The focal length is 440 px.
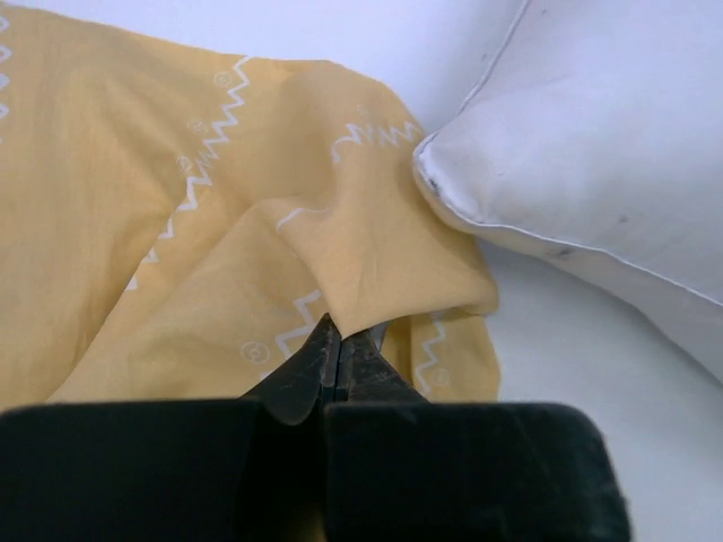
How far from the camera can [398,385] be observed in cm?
8.8

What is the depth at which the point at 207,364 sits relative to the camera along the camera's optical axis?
19.9cm

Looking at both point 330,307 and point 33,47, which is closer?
point 330,307

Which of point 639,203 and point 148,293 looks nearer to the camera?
point 639,203

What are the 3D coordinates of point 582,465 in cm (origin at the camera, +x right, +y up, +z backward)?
(1.6, -1.4, -3.1)

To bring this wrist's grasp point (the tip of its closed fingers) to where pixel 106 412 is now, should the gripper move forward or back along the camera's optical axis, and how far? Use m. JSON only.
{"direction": "back", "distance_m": 0.115}

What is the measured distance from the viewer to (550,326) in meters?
0.285

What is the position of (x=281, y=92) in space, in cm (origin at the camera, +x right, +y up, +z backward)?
(-4.9, 11.0, -26.2)

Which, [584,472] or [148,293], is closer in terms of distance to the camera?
[584,472]

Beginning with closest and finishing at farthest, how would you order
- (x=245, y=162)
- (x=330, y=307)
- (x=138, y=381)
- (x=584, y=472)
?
(x=584, y=472) → (x=330, y=307) → (x=138, y=381) → (x=245, y=162)

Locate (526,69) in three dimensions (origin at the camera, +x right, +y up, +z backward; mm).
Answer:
(66, 85, -179)

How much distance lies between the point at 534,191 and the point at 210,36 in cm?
23.7

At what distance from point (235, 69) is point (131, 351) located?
0.591 feet

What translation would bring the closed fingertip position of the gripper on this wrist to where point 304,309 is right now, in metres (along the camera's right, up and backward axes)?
(-0.021, 0.002, -0.046)

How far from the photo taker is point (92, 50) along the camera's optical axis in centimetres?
24.9

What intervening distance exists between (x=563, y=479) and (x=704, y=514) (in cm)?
34.6

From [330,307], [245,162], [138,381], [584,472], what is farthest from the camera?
[245,162]

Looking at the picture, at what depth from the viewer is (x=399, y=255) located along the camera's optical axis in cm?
17.2

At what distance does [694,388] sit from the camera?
0.295 metres

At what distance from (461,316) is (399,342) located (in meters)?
0.041

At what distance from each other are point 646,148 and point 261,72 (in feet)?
0.705

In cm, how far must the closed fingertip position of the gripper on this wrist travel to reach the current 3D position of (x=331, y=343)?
3.4

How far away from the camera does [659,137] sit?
16.0cm

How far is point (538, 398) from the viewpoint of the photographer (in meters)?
0.273

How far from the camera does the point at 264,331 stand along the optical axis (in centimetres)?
19.8

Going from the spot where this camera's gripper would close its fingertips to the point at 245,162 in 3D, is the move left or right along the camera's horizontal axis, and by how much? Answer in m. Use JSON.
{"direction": "left", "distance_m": 0.061}

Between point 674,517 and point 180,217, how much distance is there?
0.347 meters
